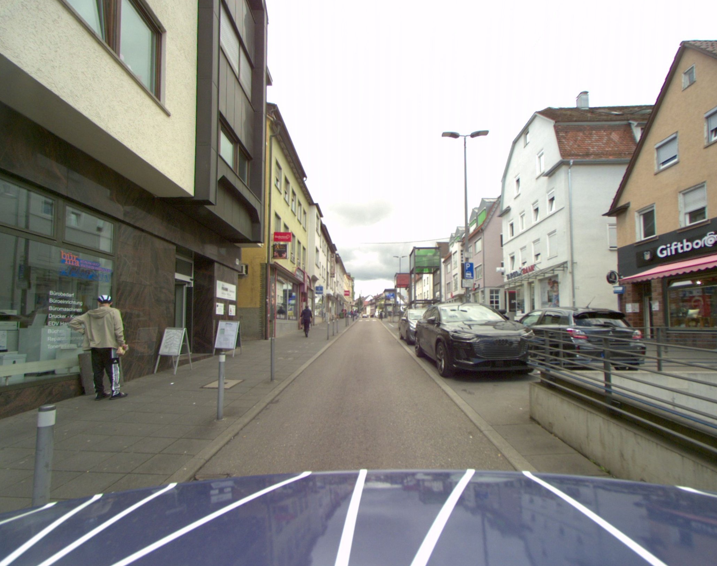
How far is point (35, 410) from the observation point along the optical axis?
444 centimetres

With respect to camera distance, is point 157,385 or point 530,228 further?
point 530,228

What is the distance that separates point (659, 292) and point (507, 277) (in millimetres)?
14927

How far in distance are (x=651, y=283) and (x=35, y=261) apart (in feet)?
70.4

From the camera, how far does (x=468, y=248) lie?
40.0 meters

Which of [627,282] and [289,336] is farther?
[289,336]

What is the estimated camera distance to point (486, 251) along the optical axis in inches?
1335

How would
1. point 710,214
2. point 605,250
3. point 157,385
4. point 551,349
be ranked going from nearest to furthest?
point 551,349
point 157,385
point 710,214
point 605,250

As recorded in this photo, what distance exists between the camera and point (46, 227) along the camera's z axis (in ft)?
19.5

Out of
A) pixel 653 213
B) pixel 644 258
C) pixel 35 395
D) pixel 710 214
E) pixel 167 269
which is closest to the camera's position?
pixel 35 395

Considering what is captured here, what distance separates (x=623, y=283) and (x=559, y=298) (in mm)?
8081

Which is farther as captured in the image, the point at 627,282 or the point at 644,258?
the point at 644,258

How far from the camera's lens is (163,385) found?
21.5 feet

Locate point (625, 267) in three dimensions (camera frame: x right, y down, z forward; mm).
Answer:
(12766, -668, 15057)

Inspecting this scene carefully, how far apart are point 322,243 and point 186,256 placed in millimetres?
22982

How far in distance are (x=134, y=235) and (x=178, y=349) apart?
2.53 meters

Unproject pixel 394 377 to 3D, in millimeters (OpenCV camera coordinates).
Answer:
(880, 2301, 7457)

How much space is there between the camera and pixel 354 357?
35.3 feet

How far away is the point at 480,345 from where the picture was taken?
5.91 meters

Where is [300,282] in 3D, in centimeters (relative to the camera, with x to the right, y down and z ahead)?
(-369, 1, 2047)

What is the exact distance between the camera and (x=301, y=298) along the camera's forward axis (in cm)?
2176

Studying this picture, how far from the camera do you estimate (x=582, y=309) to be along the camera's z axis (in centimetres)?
1894

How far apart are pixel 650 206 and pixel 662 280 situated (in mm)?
4694
